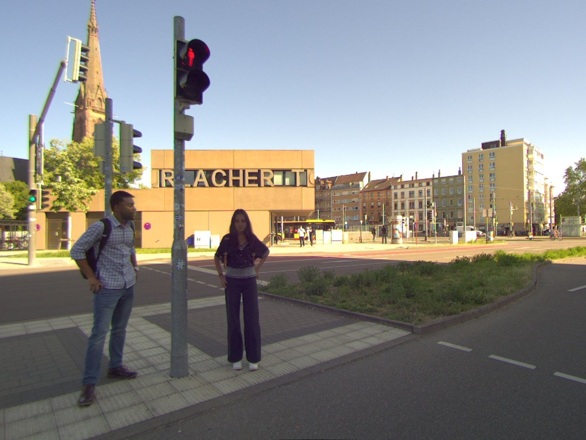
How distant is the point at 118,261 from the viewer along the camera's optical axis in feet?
11.7

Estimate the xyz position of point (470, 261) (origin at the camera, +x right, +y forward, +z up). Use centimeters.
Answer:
(702, 1382, -158)

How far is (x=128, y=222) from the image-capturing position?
3631 mm

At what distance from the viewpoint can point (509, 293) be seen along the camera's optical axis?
7.20 metres

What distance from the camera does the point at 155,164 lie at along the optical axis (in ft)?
95.4

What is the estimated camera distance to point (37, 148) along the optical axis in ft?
52.7

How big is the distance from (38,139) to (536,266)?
67.5 feet

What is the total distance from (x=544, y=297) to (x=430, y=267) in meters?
3.46

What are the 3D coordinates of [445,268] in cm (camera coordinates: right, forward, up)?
(484, 1117, -147)

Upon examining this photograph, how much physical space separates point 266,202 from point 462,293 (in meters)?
22.9

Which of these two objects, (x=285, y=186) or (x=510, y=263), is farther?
(x=285, y=186)

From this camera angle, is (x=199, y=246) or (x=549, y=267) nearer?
(x=549, y=267)

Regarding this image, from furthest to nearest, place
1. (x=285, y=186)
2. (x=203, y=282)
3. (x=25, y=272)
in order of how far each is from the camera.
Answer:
(x=285, y=186) → (x=25, y=272) → (x=203, y=282)

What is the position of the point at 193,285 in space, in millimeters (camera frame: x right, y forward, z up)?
(-2525, 9311, -1593)

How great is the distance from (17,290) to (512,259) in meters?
15.5

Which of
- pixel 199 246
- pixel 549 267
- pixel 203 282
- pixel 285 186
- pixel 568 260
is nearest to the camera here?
pixel 203 282

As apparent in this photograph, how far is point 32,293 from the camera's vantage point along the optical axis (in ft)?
26.9

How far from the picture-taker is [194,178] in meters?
29.0

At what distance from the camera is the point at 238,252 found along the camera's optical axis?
3.86 m

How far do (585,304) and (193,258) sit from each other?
14.0 m

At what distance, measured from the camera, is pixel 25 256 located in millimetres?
19224

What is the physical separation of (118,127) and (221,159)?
23196mm

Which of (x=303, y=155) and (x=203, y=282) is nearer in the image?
(x=203, y=282)
